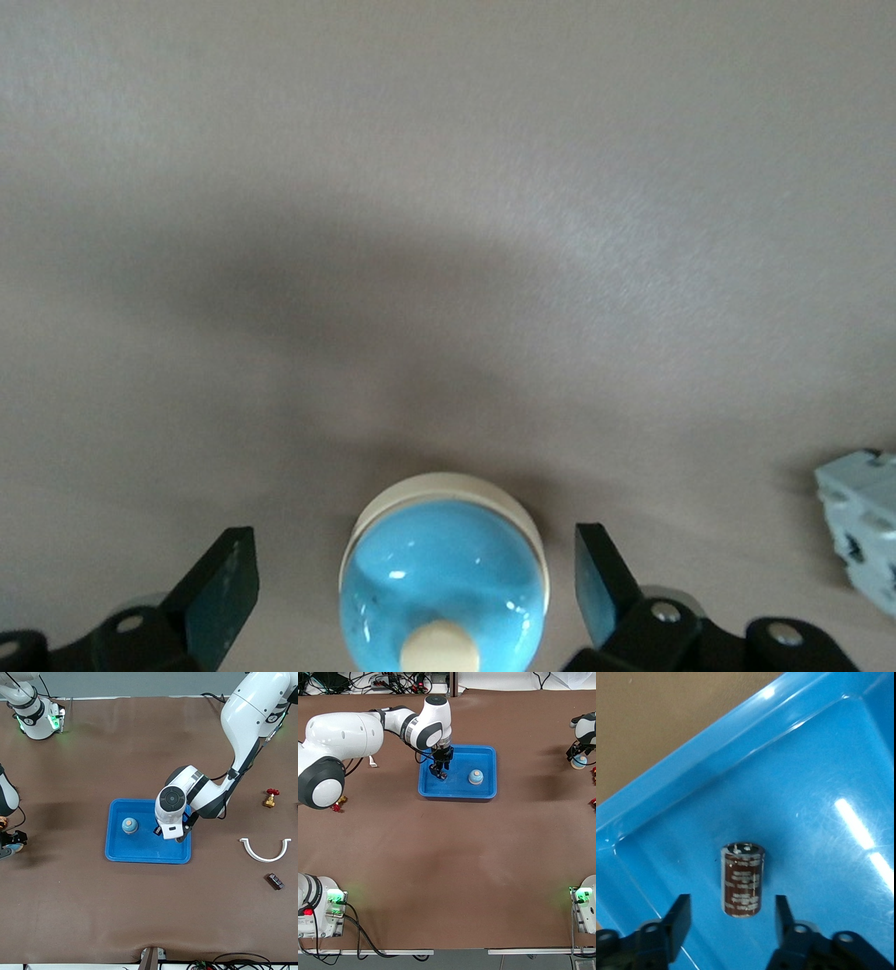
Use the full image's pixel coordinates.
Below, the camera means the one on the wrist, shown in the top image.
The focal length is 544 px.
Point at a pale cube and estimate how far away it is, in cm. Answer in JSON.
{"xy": [862, 526], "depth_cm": 14.9}
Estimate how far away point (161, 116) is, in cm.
15.7
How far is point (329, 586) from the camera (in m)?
0.175
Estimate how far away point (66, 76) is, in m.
0.156
